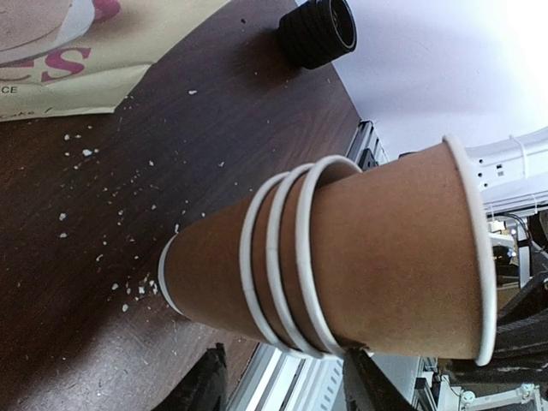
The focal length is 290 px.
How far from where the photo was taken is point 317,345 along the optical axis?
0.302 ft

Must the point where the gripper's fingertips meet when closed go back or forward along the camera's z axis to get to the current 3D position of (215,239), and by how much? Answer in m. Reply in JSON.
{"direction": "forward", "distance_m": 0.029}

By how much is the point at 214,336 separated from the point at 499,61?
634 mm

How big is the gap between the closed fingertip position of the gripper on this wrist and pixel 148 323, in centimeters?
9.9

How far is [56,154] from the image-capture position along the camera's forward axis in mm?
122

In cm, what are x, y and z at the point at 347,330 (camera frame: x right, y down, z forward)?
(2.1, 3.7, 8.4)

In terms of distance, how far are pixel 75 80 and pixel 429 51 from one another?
571 mm

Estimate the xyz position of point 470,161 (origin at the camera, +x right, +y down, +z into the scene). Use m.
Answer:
(0.243, -0.068, 0.313)

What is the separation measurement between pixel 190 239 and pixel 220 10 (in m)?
0.262

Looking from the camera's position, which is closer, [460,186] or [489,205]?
[460,186]

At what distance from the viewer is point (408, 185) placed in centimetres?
7.4

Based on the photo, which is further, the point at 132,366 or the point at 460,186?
the point at 132,366

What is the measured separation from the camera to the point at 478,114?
47.9 centimetres

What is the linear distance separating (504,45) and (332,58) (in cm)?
37.0

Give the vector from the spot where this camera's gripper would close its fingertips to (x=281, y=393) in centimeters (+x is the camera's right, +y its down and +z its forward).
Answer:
(-0.2, 10.7, 12.9)

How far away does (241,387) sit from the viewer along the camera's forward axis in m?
0.192

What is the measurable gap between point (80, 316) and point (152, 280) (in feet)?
0.166

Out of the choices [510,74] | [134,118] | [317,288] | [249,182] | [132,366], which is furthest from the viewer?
[510,74]

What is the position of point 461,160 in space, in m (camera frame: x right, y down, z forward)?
(0.048, -0.014, 0.067)

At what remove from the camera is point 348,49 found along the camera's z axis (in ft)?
1.076

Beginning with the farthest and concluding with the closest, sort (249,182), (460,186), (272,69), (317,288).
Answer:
(272,69), (249,182), (317,288), (460,186)

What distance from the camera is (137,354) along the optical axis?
0.139m

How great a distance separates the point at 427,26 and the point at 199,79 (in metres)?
0.460

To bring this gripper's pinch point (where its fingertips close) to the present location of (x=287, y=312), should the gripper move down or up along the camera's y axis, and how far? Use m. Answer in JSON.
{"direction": "up", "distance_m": 0.020}

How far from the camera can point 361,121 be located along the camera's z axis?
1.927ft

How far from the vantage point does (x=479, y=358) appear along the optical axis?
0.063 m

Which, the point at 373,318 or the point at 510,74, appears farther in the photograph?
the point at 510,74
